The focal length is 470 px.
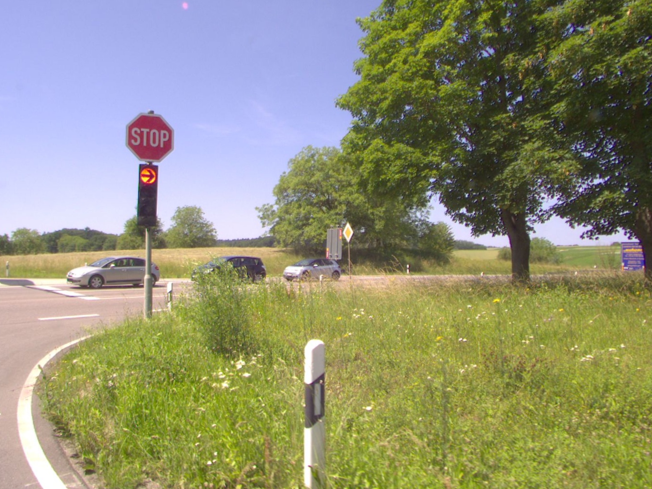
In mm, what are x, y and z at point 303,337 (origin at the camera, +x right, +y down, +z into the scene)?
(-371, 1441, 7580)

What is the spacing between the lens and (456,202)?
14.6m

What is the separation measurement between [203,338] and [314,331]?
1799mm

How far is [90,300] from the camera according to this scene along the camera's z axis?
1608 centimetres

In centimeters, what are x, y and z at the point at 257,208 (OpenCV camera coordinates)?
(-763, -389, 5259)

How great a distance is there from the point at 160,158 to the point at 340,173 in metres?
46.2

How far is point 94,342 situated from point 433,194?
10.2 m

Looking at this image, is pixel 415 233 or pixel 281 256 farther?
pixel 415 233

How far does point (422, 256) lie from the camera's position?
60.0 metres

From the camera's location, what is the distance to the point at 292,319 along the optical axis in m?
7.90

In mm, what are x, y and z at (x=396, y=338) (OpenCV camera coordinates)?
(980, 1269, 6702)

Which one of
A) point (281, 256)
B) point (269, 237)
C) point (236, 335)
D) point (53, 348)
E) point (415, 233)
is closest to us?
point (236, 335)

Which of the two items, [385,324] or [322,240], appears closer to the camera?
[385,324]

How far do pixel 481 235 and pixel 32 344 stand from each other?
45.6 ft

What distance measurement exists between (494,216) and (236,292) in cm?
1144

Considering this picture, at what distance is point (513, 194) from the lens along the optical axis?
1282 cm

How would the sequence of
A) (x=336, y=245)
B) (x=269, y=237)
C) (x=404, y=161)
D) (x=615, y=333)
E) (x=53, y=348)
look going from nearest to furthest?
(x=615, y=333)
(x=53, y=348)
(x=404, y=161)
(x=336, y=245)
(x=269, y=237)

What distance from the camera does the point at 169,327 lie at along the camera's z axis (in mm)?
7282

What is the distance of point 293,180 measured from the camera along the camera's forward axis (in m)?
52.4

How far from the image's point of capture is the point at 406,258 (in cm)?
5796

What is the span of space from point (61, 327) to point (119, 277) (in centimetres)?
1204

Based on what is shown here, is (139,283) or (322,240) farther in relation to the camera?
(322,240)

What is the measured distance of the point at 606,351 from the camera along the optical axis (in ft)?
19.8
